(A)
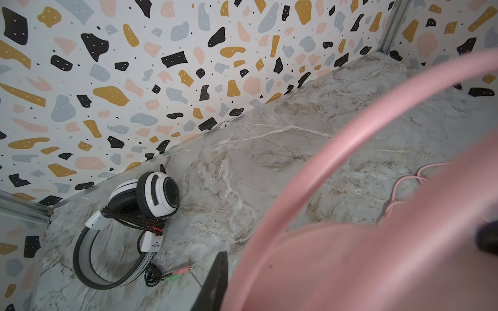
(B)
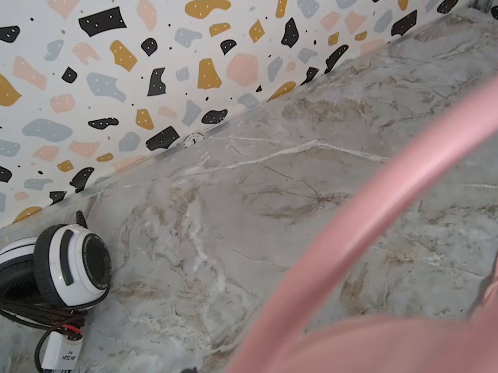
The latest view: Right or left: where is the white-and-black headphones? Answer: left
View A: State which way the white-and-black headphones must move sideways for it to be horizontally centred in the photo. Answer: right
